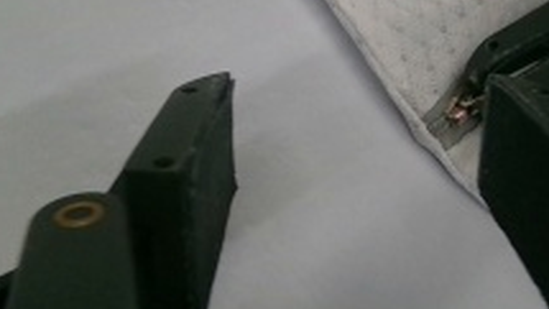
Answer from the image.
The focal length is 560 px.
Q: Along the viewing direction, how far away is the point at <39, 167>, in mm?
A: about 121 mm
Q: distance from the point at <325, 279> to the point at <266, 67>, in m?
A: about 0.054 m
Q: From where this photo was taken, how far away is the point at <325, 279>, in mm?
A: about 130 mm
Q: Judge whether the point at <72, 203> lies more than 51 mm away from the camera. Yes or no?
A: yes
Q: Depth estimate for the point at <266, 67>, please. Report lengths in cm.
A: about 14.0 cm
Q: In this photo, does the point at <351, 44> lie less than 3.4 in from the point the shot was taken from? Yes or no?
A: no
